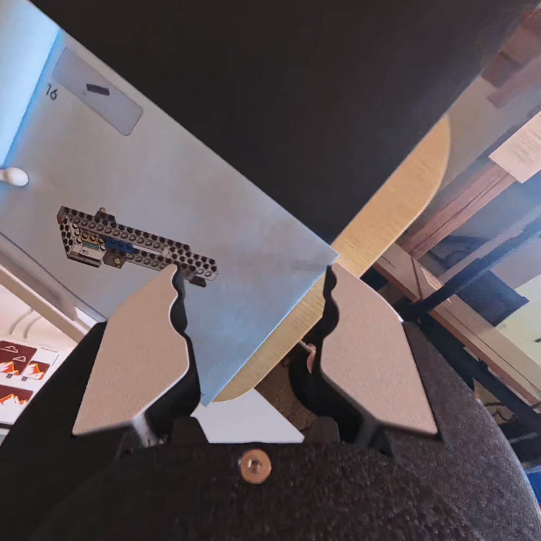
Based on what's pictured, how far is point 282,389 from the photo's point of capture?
4.530 feet

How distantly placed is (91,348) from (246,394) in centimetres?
34.1

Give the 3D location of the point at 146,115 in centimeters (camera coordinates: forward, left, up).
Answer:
(14.5, 6.9, 8.4)

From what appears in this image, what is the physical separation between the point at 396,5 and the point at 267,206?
0.111 metres

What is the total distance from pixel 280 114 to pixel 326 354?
0.423ft

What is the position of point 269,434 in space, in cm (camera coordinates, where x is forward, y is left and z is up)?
(35.5, 0.3, -22.9)

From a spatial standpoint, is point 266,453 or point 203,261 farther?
point 203,261

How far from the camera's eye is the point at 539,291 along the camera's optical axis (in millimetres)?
3335

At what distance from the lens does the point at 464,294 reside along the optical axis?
1.947 metres

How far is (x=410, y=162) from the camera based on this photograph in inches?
5.88

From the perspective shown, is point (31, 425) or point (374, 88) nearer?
point (31, 425)

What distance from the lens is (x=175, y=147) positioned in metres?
0.148

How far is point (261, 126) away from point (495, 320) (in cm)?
239.9

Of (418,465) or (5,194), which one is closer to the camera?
(418,465)

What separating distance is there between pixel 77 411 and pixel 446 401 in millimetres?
89

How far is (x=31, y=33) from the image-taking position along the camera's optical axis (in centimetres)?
12.7

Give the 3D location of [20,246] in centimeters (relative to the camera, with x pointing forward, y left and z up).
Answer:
(15.7, 15.9, 1.5)

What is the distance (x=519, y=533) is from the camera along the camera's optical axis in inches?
1.78

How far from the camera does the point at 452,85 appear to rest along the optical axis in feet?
0.466

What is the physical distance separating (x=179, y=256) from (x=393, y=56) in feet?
0.505

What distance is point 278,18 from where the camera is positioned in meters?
0.137
